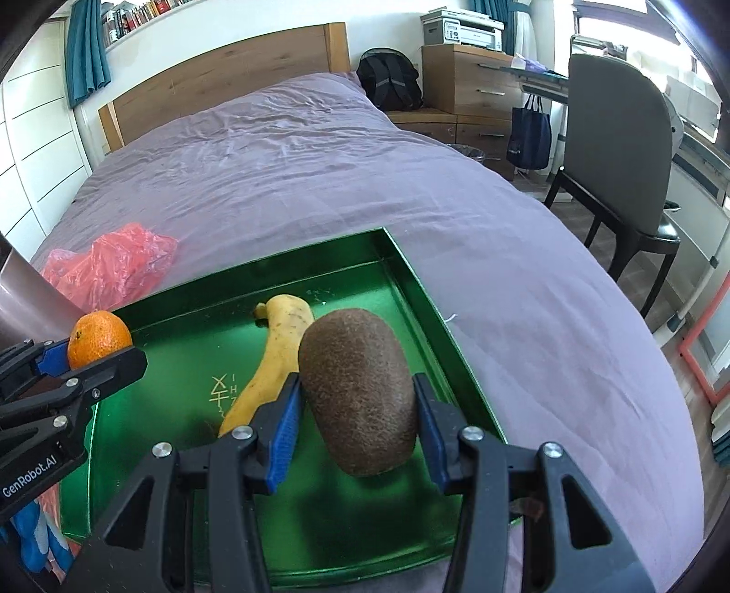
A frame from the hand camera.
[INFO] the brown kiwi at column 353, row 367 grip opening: 0.04 m.
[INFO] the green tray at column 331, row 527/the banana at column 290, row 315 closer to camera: The green tray.
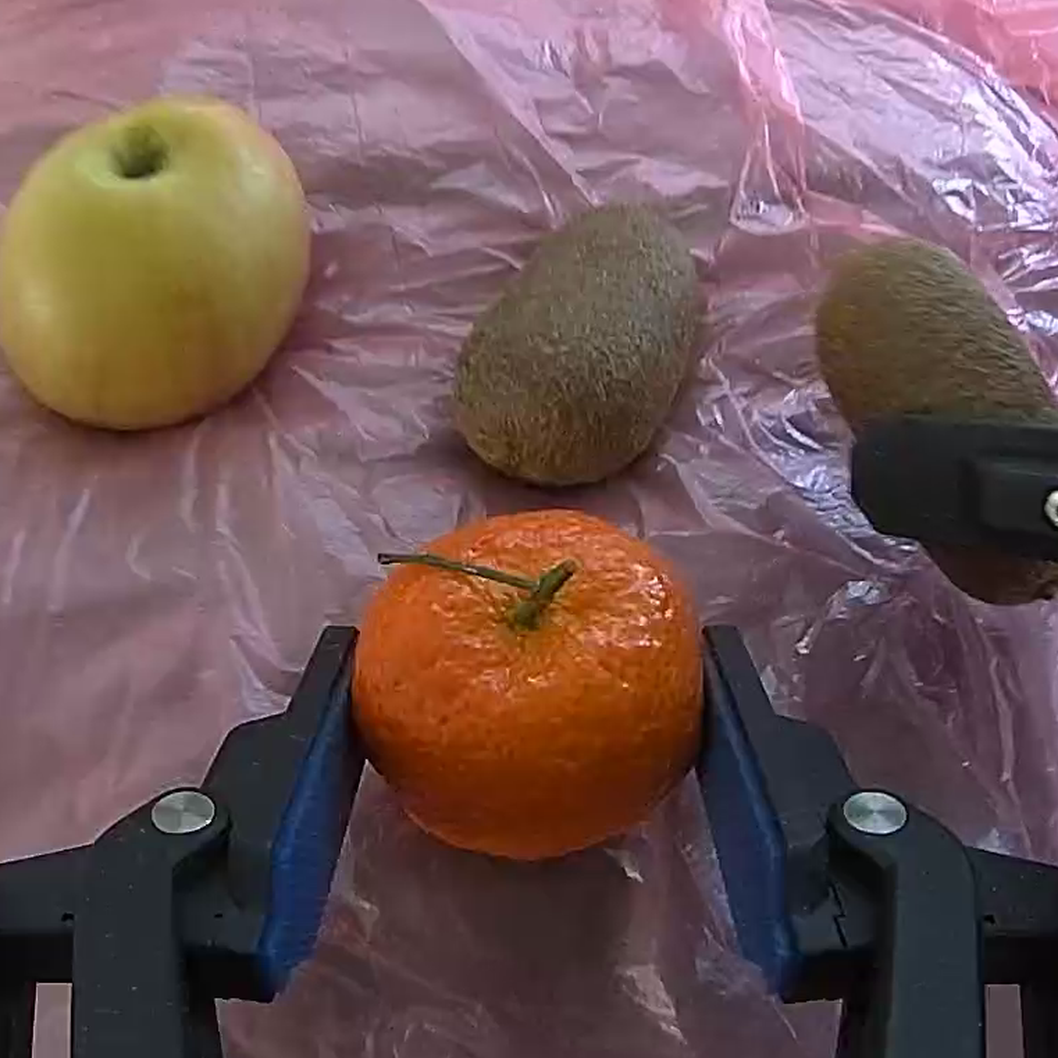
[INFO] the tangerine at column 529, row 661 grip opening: 0.04 m.
